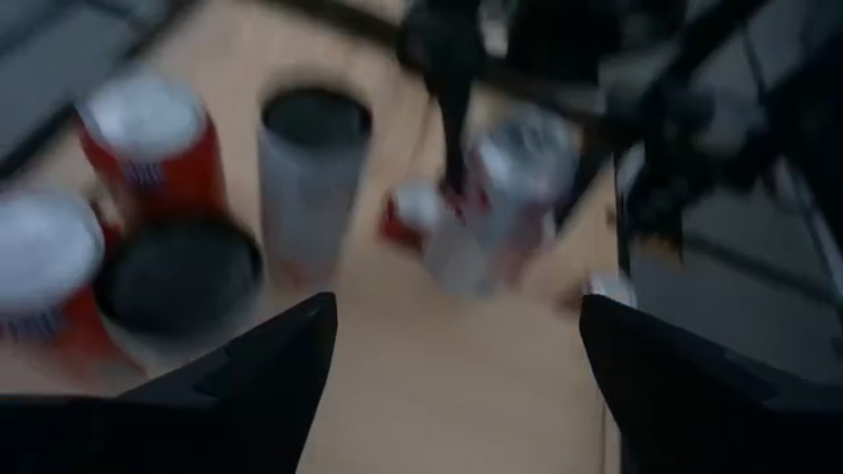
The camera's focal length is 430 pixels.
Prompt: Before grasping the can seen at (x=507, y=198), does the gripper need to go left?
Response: no

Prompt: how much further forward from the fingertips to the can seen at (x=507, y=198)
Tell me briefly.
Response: 0.131m.

